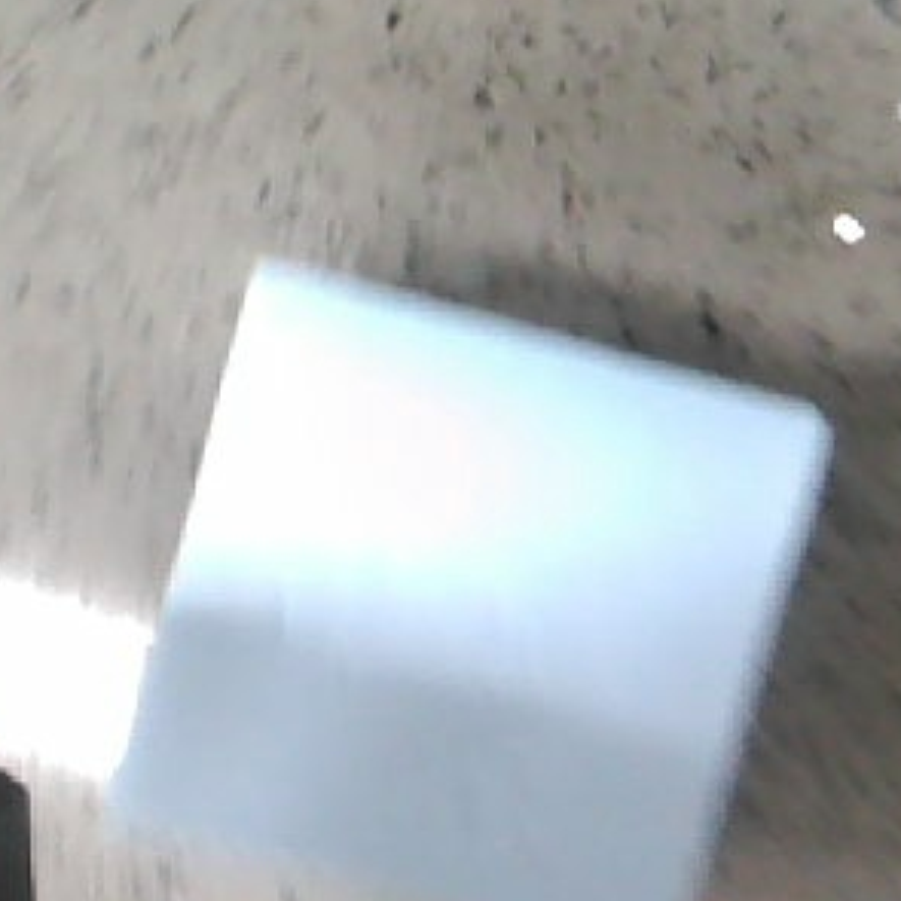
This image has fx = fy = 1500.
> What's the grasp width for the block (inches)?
2.3
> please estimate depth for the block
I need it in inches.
5.7
